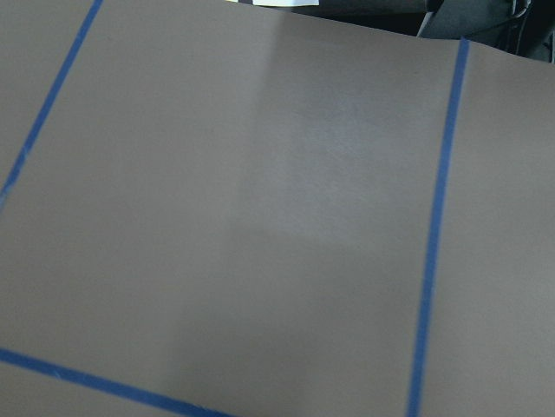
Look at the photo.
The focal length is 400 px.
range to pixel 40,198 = 0.38 m.
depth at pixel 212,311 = 0.35 m.
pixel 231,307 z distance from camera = 0.35 m.
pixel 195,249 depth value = 0.36 m.
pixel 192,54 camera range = 0.43 m.
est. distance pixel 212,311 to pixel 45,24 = 0.37 m.
